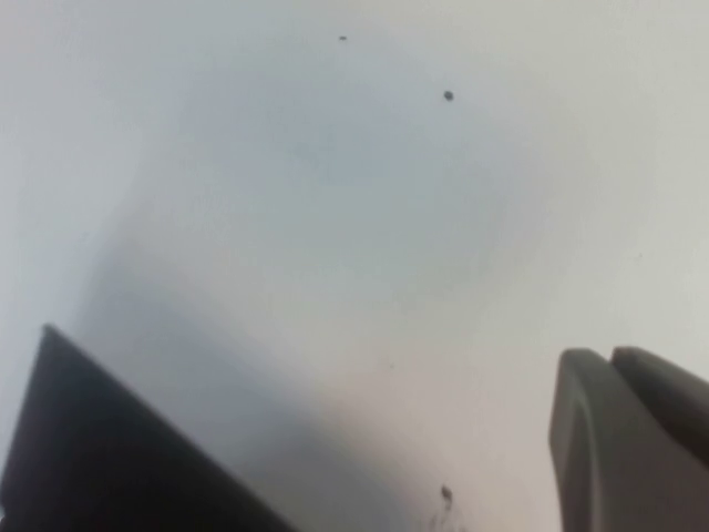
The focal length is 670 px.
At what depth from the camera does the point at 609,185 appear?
22.7 centimetres

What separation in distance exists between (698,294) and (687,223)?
0.076 feet

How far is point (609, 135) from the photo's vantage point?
22.8 centimetres

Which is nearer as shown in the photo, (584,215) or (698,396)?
(698,396)

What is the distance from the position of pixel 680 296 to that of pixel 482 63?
104 mm

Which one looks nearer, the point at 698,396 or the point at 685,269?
the point at 698,396

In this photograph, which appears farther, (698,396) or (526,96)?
(526,96)

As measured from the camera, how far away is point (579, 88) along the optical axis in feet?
0.761

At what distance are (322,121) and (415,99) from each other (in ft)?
0.116

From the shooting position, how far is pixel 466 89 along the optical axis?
0.241 metres

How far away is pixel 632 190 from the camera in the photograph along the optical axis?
22.5 centimetres

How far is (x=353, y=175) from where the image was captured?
248 millimetres

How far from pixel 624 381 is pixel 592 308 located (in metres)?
0.128

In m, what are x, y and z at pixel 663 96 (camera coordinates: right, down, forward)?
(0.103, -0.061, 0.225)

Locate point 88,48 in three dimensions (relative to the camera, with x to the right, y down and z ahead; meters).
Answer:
(-0.108, -0.095, 0.278)

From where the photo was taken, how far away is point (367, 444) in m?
0.234

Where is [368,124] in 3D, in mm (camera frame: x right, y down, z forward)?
(6, -58, 248)

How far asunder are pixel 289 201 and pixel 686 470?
0.643ft

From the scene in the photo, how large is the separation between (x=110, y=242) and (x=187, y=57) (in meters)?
0.079

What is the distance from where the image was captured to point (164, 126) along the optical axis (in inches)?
10.42

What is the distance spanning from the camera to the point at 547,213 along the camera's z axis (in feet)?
0.753
